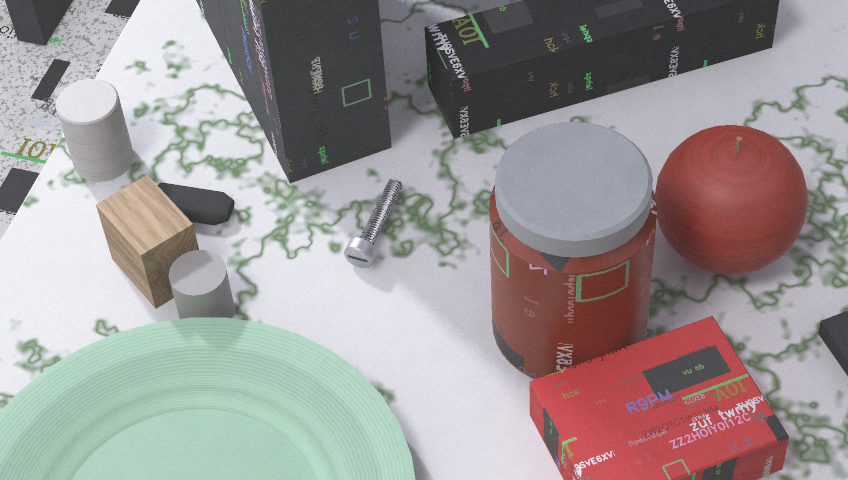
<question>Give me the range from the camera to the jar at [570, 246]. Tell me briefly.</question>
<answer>Depth: 72.0 centimetres.</answer>
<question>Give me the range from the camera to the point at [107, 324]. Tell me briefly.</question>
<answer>Depth: 83.7 centimetres.</answer>
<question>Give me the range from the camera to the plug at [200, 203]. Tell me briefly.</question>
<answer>Depth: 87.1 centimetres.</answer>
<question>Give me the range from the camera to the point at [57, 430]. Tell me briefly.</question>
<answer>Depth: 78.8 centimetres.</answer>
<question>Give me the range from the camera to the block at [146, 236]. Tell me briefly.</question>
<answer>Depth: 81.6 centimetres.</answer>
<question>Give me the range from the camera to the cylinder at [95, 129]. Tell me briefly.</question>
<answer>Depth: 86.4 centimetres.</answer>
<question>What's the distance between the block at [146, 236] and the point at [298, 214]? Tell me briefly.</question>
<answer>Straight line: 9.0 centimetres.</answer>
